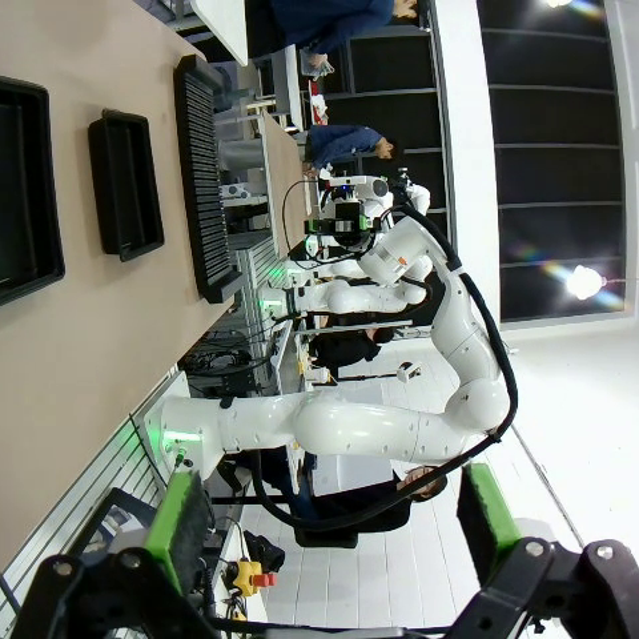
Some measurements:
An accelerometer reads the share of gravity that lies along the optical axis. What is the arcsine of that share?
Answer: 5°
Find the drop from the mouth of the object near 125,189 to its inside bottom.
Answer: 3 centimeters
